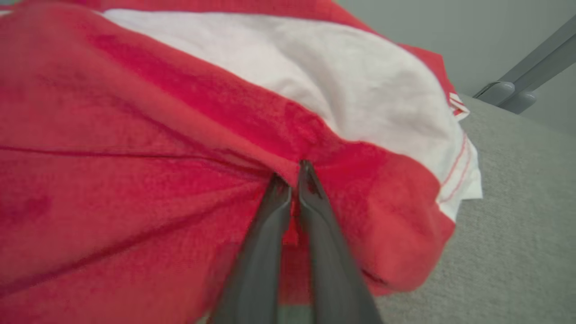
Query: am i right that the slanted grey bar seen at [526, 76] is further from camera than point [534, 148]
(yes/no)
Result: yes
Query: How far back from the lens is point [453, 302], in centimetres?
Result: Roughly 10.0 centimetres from the viewpoint.
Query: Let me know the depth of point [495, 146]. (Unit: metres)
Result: It's 0.157 metres away.
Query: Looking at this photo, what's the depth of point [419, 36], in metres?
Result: 0.385 metres, roughly.
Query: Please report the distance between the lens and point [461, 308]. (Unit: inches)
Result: That's 3.9 inches.
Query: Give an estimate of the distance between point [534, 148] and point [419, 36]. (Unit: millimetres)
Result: Close to 306 millimetres.
